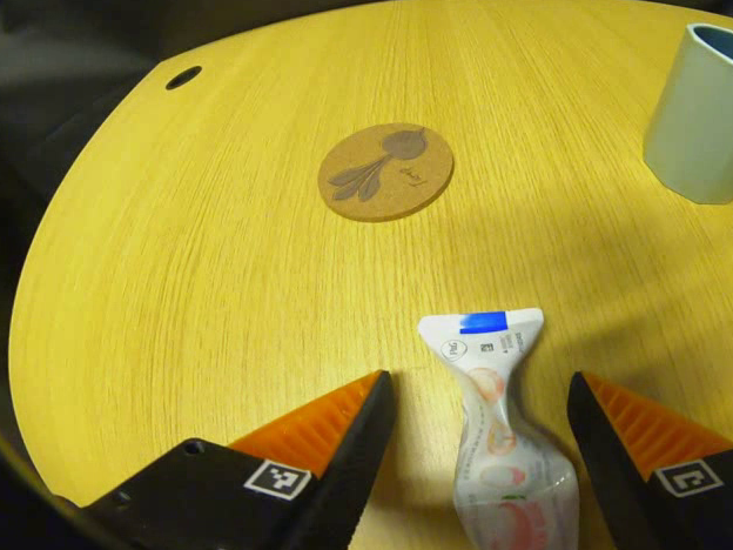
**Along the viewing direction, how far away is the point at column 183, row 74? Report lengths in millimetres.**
408 mm.

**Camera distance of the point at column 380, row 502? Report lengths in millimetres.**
137 mm.

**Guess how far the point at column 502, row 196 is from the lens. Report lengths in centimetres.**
20 cm.

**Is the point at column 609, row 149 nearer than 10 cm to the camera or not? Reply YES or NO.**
NO.

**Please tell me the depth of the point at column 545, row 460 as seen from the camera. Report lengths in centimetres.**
11 cm.

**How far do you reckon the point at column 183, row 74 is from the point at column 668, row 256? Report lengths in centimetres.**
58 cm.

